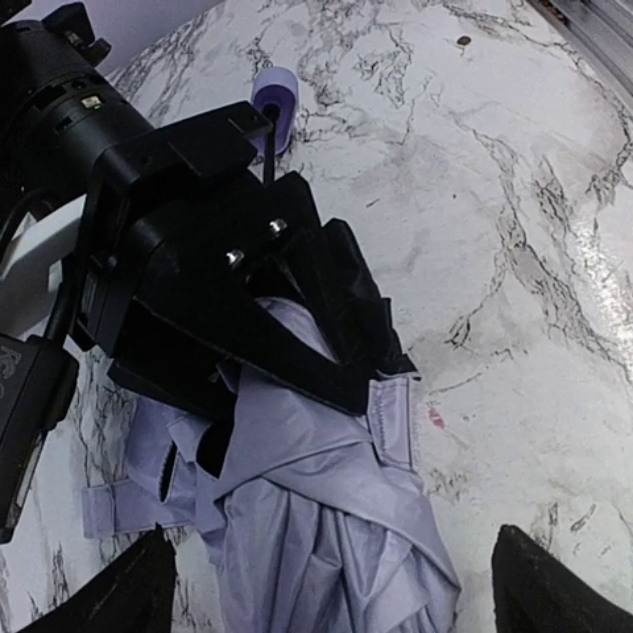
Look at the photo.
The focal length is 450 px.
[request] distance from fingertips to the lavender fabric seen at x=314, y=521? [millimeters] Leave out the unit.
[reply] 17
